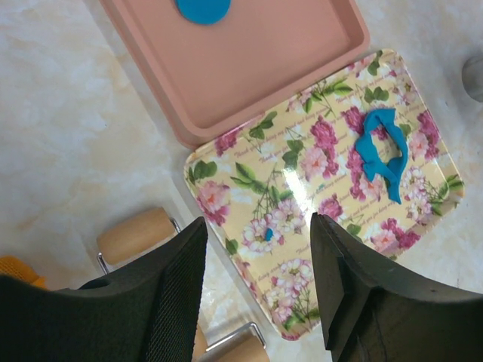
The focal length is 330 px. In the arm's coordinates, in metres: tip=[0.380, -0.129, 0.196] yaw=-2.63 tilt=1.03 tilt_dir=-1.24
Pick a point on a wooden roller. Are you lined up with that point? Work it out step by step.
Wooden roller: at (143, 230)
Where the gripper would land if it went straight down: (208, 224)
Error right in the picture ~ -0.058 m
Error up in the picture ~ -0.006 m
Picture right, in the arm's axes = (cos(yaw), sin(yaw)) = (cos(-2.63), sin(-2.63)) = (-0.872, -0.490)
Picture up, in the arm's axes = (-sin(yaw), cos(yaw)) = (0.490, -0.872)
Move = error right * picture right + error up * picture up = -0.058 * (-0.872, -0.490) + (-0.006) * (0.490, -0.872) = (0.048, 0.034) m
Target = tip + move = (0.380, -0.129) + (0.048, 0.034) = (0.428, -0.095) m
Length of the move = sqrt(0.048**2 + 0.034**2) = 0.059 m
Lined up (within 0.02 m)? 0.059 >= 0.02, so no
